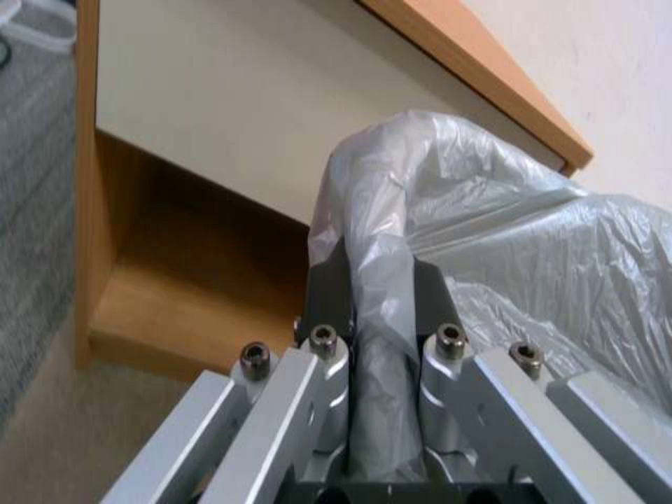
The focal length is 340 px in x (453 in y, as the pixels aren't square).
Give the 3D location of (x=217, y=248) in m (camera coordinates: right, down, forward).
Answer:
(-0.185, -0.004, 0.529)

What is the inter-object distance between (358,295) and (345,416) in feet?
0.088

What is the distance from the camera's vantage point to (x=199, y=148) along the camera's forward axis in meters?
0.272

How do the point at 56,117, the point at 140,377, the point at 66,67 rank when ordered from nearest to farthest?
the point at 140,377
the point at 56,117
the point at 66,67

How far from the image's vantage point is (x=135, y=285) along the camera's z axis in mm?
433

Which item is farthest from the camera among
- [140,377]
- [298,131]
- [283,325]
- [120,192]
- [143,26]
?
[283,325]

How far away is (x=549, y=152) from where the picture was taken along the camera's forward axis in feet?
0.912

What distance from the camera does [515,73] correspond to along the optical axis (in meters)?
0.320

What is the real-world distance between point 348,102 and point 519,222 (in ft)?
0.482

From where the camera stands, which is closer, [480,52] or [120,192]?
[480,52]

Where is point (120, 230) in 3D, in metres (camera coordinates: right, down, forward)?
(-0.264, -0.020, 0.415)

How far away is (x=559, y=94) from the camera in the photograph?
2.113 feet

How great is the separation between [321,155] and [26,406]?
0.389m

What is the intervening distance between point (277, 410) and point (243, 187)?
0.243m

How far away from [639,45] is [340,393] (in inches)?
31.91

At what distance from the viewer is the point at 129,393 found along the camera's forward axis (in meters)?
0.424

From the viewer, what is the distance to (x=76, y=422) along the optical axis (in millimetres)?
384

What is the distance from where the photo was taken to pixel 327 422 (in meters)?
0.092

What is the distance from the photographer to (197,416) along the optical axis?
0.074m

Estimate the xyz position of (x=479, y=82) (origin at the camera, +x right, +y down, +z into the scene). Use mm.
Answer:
(102, -91, 243)

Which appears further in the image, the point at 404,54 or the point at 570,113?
the point at 570,113

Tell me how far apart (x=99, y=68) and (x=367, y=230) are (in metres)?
0.230

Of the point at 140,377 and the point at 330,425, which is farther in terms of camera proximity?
the point at 140,377
